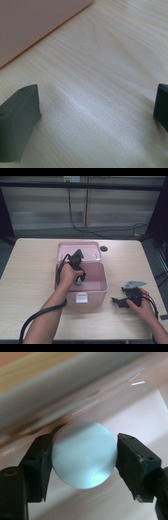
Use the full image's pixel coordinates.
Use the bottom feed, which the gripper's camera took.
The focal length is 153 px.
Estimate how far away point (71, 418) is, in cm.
13.9
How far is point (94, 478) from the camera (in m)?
0.074
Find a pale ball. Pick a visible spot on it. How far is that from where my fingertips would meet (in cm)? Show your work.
Where the fingertips would meet: pixel (82, 446), depth ≈ 11.4 cm
Pale ball: pixel (84, 455), depth ≈ 7.2 cm
Ahead = object depth - fingertip depth = 7.2 - 11.4 = -4.2 cm
Right of the fingertips ≈ -0.3 cm
Down from the fingertips ≈ 0.2 cm
Total distance = √(ahead² + right² + down²) = √((-4.2)² + (-0.3)² + 0.2²) = 4.2 cm
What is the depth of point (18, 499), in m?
0.049
